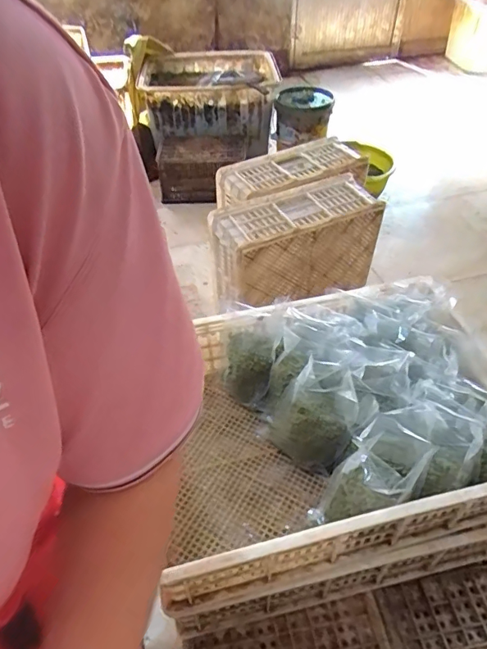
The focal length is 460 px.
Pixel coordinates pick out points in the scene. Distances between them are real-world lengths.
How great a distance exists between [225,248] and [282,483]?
1.826 ft

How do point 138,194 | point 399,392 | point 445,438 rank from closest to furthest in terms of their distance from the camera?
point 138,194, point 445,438, point 399,392

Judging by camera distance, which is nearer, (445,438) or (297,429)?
(445,438)

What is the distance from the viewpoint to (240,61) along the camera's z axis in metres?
2.362

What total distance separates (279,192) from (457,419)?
0.755m

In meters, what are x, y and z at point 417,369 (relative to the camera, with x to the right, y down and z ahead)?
(0.302, 0.077, 0.799)

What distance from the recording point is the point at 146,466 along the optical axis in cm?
28.4

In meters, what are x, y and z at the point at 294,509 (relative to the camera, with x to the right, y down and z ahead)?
(0.088, 0.318, 0.793)

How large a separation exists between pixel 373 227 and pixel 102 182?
3.679 feet

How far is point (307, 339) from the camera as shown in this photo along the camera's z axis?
827mm

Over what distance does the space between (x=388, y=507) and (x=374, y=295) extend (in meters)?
0.411

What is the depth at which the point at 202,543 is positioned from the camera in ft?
2.549

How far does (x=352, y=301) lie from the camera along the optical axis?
908 mm

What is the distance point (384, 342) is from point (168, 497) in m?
0.624

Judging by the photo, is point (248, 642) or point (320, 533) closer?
point (320, 533)

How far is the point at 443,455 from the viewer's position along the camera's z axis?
0.685 m

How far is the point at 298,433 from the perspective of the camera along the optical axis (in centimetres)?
80.5

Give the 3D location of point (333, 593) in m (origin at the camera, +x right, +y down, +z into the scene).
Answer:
(0.163, 0.488, 0.837)

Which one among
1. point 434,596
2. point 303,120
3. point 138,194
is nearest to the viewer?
point 138,194

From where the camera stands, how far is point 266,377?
864mm

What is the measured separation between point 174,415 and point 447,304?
29.76 inches

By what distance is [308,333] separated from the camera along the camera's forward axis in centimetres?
83.6

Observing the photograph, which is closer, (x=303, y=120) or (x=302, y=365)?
(x=302, y=365)
